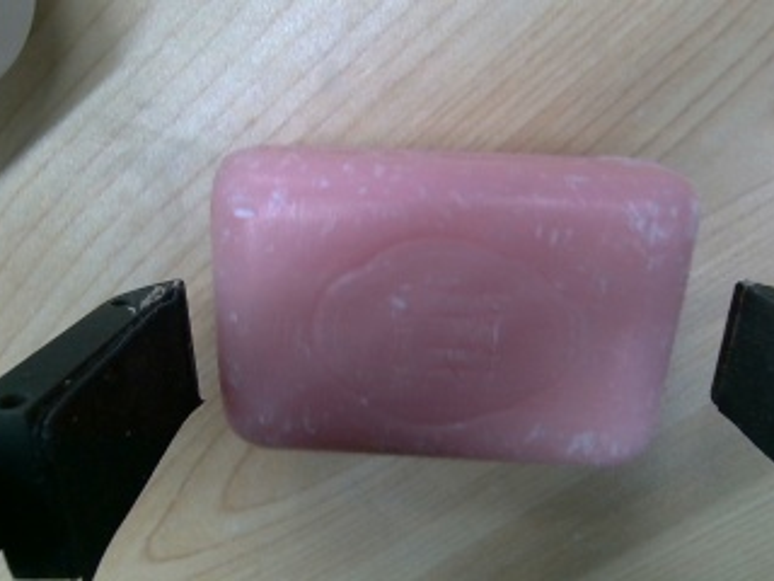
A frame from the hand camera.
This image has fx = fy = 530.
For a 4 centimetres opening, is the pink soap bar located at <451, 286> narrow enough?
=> no
